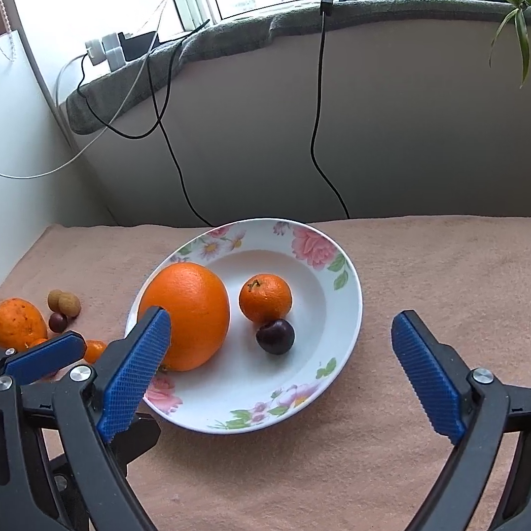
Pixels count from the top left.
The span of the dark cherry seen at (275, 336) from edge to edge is 1 in.
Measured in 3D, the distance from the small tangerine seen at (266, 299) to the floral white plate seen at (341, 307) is 2 in.
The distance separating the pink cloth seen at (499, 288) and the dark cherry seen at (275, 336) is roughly 7 in.
